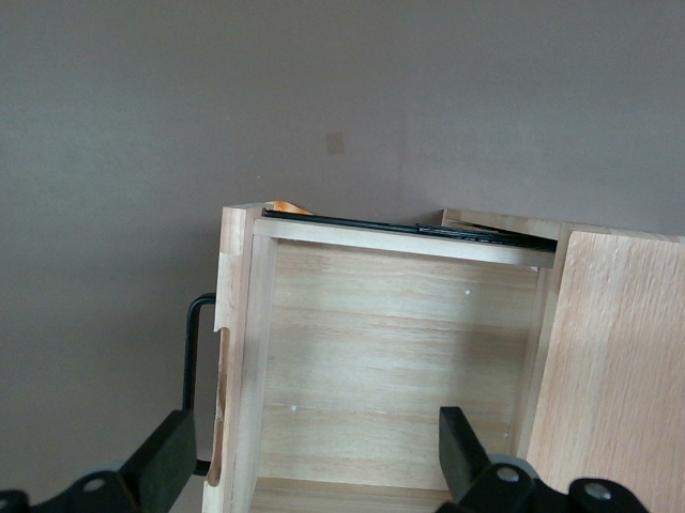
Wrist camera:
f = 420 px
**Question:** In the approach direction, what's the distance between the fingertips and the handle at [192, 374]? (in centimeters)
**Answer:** 18.7 cm ahead.

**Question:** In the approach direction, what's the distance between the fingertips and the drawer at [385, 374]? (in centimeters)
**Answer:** 24.2 cm ahead.

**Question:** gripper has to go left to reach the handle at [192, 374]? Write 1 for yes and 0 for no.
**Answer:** 1

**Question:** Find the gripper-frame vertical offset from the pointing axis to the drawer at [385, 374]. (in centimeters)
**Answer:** Go 10.2 cm down.

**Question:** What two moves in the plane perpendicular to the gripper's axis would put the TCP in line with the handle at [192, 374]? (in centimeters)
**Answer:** It's 12.1 cm left and 7.7 cm down in the gripper's frame.

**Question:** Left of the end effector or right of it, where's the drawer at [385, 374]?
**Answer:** Right, judging by the image.

